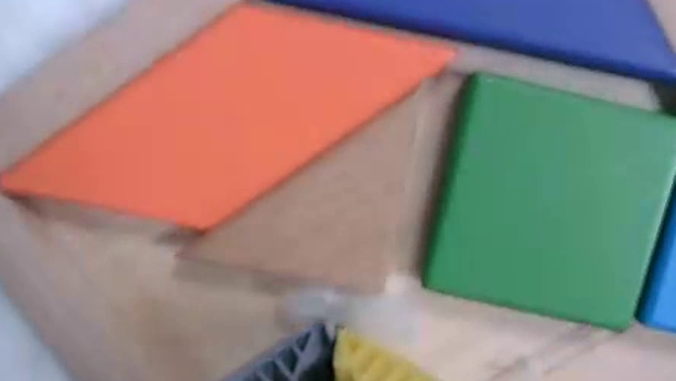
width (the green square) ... 3.4 cm.
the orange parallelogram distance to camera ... 10.6 cm.
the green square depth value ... 10.8 cm.
